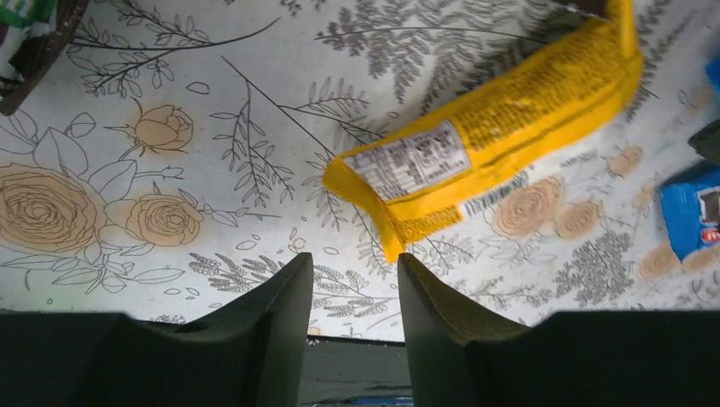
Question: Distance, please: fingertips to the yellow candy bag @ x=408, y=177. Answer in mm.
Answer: around 38mm

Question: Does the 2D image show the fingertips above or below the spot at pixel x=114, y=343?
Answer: above

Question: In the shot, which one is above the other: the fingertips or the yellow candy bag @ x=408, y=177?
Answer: the yellow candy bag @ x=408, y=177

